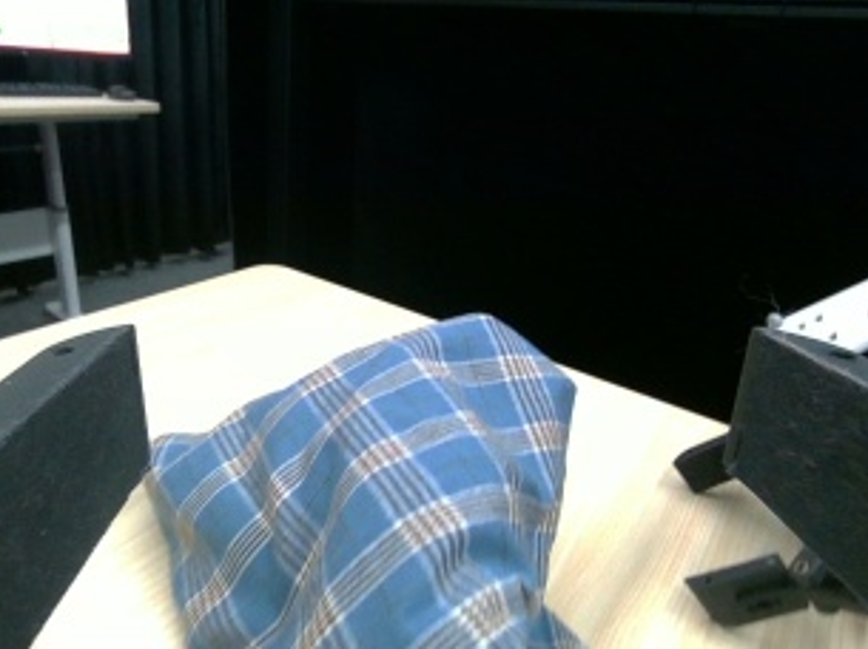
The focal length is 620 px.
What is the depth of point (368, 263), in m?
1.725
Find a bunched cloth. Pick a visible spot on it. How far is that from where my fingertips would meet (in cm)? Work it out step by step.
Where the fingertips would meet: pixel (433, 348), depth ≈ 11.4 cm
Bunched cloth: pixel (391, 502), depth ≈ 18.7 cm
Forward = object depth − fingertip depth = 18.7 − 11.4 = 7.3 cm
Right of the fingertips ≈ -0.7 cm
Down from the fingertips ≈ 5.2 cm
Distance = √(forward² + right² + down²) = √(7.3² + (-0.7)² + 5.2²) = 9.0 cm
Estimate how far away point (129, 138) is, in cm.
233.6
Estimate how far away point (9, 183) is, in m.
1.986
